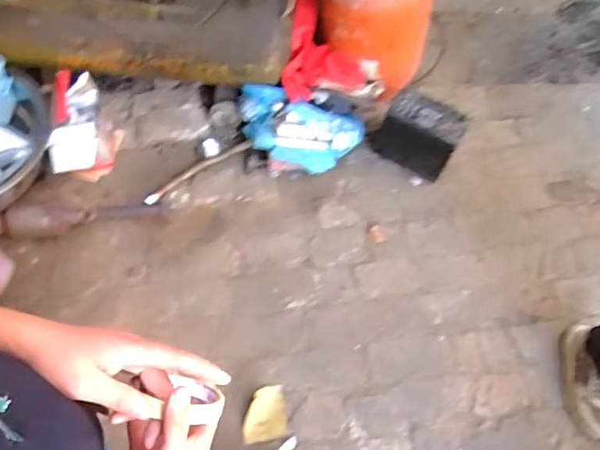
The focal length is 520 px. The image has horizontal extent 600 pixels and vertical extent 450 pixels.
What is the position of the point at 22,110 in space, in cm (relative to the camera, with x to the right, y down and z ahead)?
(-84.6, -34.9, 152.5)

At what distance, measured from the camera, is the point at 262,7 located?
146.1cm

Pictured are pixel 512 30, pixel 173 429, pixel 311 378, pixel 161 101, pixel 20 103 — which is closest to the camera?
pixel 173 429

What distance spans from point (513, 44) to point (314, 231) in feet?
3.308

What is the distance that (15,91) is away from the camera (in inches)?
60.56

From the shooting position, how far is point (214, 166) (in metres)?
1.648

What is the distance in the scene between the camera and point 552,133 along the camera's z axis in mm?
1778

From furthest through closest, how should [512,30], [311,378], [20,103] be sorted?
1. [512,30]
2. [20,103]
3. [311,378]

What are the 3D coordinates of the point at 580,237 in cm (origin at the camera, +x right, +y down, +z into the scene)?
(82.5, 4.0, 160.7)

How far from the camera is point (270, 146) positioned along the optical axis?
160.5cm

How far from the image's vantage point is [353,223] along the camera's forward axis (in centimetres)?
158.7

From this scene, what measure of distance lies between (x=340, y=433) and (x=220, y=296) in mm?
489

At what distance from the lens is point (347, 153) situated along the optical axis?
63.98 inches

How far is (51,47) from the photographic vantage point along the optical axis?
1464mm

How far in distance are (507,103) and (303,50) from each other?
724 millimetres

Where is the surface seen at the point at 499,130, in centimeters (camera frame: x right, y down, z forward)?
(64.8, -30.7, 177.6)

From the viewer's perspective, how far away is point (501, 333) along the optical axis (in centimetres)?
145.2

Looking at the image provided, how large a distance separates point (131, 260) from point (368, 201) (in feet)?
2.441

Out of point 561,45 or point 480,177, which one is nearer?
point 480,177

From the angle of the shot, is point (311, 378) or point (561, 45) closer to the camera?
point (311, 378)

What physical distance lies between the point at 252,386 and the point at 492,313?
69.5 centimetres

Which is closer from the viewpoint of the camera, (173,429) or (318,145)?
(173,429)

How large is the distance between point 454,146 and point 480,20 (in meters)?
0.717
